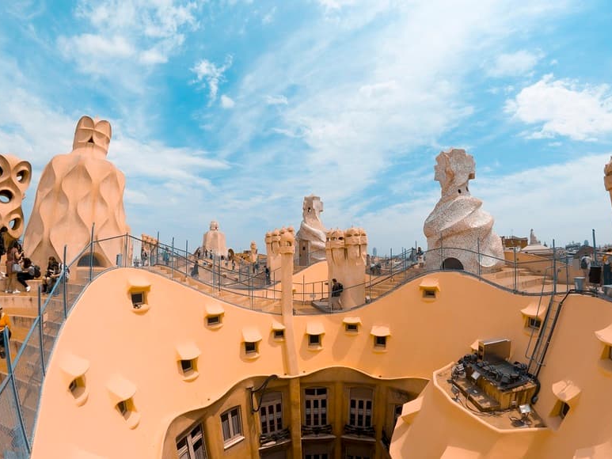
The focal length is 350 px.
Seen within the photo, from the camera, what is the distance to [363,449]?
15.4 meters

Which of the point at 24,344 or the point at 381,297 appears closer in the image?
the point at 24,344

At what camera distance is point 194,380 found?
1235 centimetres

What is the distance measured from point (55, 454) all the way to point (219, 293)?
9.16 meters

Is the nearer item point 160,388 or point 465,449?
point 465,449

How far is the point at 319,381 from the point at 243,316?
4348mm

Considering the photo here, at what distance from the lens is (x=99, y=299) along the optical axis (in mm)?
9646

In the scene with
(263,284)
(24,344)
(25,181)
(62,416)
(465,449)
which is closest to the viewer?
(24,344)

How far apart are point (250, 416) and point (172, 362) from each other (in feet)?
14.2

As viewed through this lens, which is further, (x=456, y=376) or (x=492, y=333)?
(x=492, y=333)

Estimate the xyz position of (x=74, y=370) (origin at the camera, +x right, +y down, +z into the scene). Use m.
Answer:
(-4.74, 2.91, 7.28)

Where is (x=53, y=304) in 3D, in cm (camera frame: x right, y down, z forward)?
(-527, 157, 743)

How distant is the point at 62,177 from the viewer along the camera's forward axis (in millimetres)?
15099

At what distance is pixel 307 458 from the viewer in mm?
15627

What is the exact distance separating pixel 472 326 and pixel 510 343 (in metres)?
1.80

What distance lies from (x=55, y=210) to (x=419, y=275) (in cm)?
1564

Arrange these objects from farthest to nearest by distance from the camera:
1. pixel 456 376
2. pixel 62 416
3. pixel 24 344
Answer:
pixel 456 376, pixel 62 416, pixel 24 344

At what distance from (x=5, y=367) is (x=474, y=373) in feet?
36.2

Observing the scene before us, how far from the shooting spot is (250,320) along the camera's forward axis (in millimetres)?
14603

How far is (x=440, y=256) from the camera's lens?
17415 mm

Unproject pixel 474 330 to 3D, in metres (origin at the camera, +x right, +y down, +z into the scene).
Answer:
(6.35, 3.81, 12.94)

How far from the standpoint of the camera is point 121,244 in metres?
15.1

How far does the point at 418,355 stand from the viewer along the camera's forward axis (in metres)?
14.3
